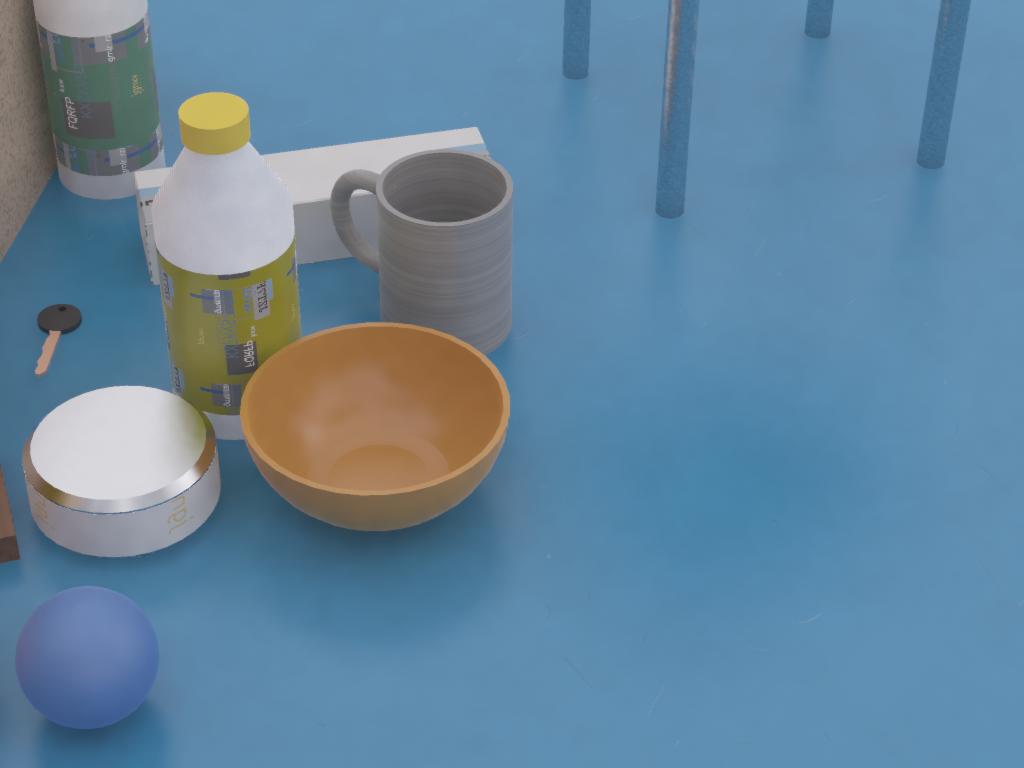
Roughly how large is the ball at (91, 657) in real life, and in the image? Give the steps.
Actual span ≈ 5.6 cm
Edge pixels: (15, 657), (159, 657)
Span in the image = 159 − 15 = 144 px
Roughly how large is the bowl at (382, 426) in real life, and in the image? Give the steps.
Actual span ≈ 11.6 cm
Edge pixels: (242, 426), (507, 426)
Span in the image = 507 − 242 = 265 px
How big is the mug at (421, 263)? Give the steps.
Actual span ≈ 8.6 cm
Edge pixels: (421, 152), (421, 326)
Span in the image = 326 − 152 = 174 px
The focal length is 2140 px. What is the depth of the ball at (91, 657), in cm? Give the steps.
Distance from the camera = focal length × actual span ÷ span in the image = 2140 × 5.6 ÷ 144 = 83.2 cm
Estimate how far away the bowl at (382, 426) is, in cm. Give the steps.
Distance from the camera = focal length × actual span ÷ span in the image = 2140 × 11.6 ÷ 265 = 93.7 cm
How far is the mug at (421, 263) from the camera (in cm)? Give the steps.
Distance from the camera = focal length × actual span ÷ span in the image = 2140 × 8.6 ÷ 174 = 105.8 cm
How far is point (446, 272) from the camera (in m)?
1.011
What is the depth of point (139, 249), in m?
1.116
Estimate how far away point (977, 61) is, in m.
1.272
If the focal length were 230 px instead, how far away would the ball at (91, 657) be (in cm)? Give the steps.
Distance from the camera = focal length × actual span ÷ span in the image = 230 × 5.6 ÷ 144 = 8.9 cm
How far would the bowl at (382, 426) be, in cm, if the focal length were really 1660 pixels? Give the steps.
Distance from the camera = focal length × actual span ÷ span in the image = 1660 × 11.6 ÷ 265 = 72.7 cm
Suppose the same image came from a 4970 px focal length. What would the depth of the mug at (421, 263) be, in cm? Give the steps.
Distance from the camera = focal length × actual span ÷ span in the image = 4970 × 8.6 ÷ 174 = 245.6 cm
